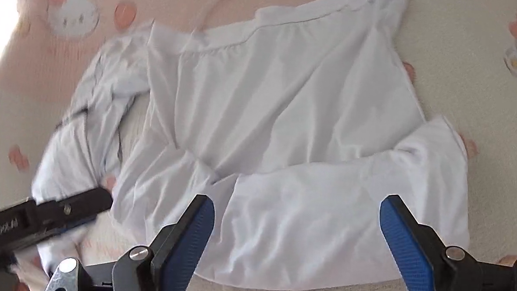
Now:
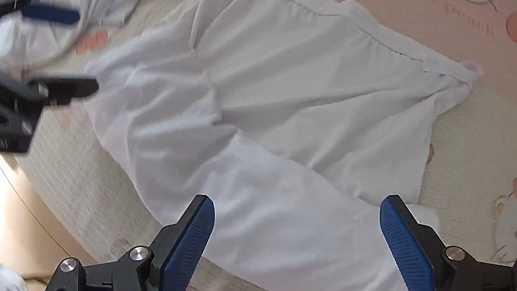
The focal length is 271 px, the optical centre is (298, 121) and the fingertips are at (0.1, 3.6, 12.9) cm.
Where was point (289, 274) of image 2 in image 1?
[337, 263]
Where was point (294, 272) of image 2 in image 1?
[339, 259]
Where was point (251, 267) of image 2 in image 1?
[304, 276]
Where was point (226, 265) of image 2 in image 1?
[289, 286]
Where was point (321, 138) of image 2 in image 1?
[303, 132]
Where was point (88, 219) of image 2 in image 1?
out of view
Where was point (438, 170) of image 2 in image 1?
[427, 78]
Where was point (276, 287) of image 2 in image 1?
[340, 280]
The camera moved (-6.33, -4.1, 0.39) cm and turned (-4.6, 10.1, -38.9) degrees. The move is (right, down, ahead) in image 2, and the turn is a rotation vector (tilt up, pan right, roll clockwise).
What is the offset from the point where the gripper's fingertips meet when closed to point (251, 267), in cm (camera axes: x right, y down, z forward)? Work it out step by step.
Same point in image 1: (304, 276)
Lens distortion: too large to triangulate
Estimated depth: about 18.6 cm
Right of the camera: about -3.6 cm
Down from the camera: about 11.3 cm
Offset = (right, down, depth) - fingertips = (-3.6, 11.3, 18.6) - (0.1, 3.6, 12.9) = (-3.7, 7.7, 5.7) cm
Would closing now pinch that exact spot? no
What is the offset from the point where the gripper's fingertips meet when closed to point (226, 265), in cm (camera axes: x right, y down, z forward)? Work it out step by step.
Same point in image 1: (289, 286)
Lens distortion: too large to triangulate
Estimated depth: about 18.7 cm
Right of the camera: about -5.6 cm
Down from the camera: about 11.4 cm
Offset = (right, down, depth) - fingertips = (-5.6, 11.4, 18.7) - (0.1, 3.6, 12.9) = (-5.7, 7.8, 5.8) cm
Would closing now pinch that exact spot? no
